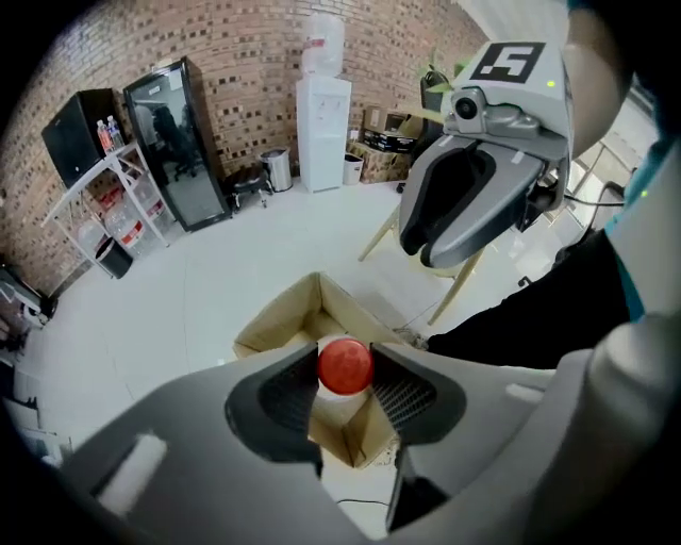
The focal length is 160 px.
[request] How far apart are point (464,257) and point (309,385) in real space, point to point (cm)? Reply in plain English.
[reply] The straight-line distance between point (464,257) and point (309,385) is 12.4 centimetres.
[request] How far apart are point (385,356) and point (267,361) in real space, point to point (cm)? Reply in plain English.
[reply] The straight-line distance between point (385,356) and point (267,361) is 6.9 centimetres.
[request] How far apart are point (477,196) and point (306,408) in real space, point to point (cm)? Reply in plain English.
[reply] The straight-line distance between point (477,196) and point (306,408) is 16.4 centimetres.
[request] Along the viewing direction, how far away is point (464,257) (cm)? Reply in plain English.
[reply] As far as I can tell, point (464,257) is 7.3 centimetres from the camera.
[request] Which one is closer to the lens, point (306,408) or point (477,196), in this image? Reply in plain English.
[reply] Point (306,408) and point (477,196) differ in depth, and the closer of them is point (477,196).
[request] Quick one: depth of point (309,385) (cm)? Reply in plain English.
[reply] In this image, the depth of point (309,385) is roughly 9.4 centimetres.
